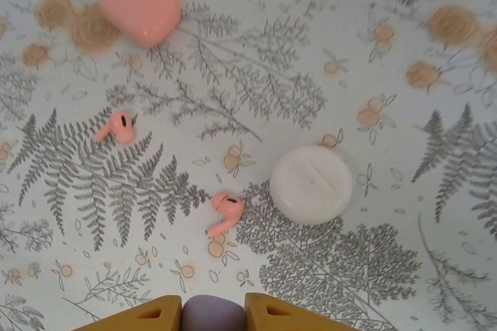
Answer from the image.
Edge to edge, how wide is the round white case at <312, 182> (millimeters)? A rough figure will do.
Approximately 49 millimetres
need distance the closed pink case at <141, 6> to the round white case at <312, 182>
(in millimeters) A rough figure will do.
Approximately 172 millimetres
